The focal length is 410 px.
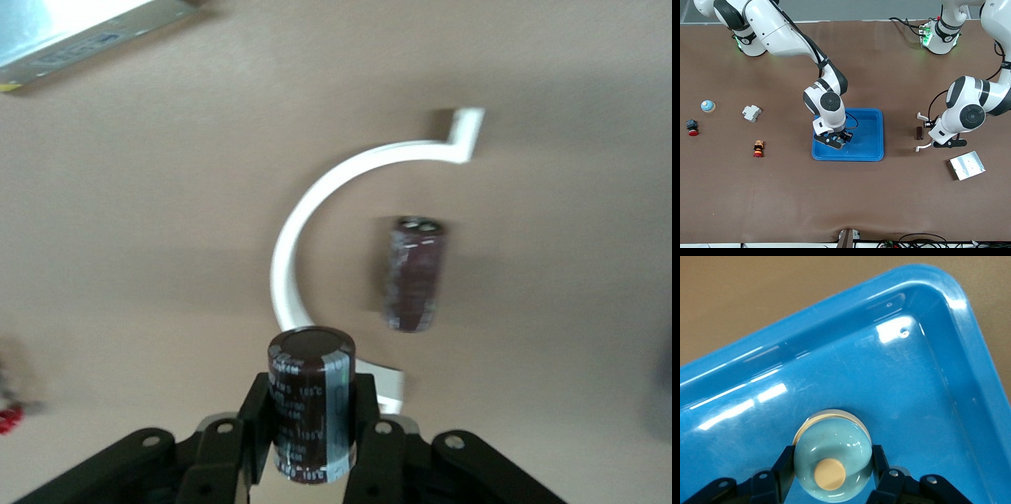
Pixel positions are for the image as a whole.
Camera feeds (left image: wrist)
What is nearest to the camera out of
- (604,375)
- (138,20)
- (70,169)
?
(138,20)

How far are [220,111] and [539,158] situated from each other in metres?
0.173

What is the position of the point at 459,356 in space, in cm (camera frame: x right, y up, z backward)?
(8.0, -6.7, -27.1)

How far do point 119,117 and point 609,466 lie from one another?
1.328 feet

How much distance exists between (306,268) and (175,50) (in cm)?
14.0

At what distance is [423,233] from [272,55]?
4.74 inches

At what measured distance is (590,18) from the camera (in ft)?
0.618

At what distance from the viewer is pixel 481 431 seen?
29.5 centimetres

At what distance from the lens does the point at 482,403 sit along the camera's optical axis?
11.20 inches

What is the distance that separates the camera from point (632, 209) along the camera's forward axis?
22.2cm

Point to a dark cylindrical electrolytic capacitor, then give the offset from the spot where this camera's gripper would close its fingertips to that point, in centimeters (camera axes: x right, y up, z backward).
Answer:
(310, 404), offset (0.1, 1.7, 3.8)

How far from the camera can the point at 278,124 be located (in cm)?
22.1

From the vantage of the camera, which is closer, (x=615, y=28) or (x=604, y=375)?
(x=615, y=28)

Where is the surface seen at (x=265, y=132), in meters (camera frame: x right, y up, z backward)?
(-0.041, 0.068, -0.224)

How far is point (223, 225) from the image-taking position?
24.8cm

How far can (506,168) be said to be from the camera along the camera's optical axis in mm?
219

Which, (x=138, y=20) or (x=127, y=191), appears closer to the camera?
(x=138, y=20)

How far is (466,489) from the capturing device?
0.322ft
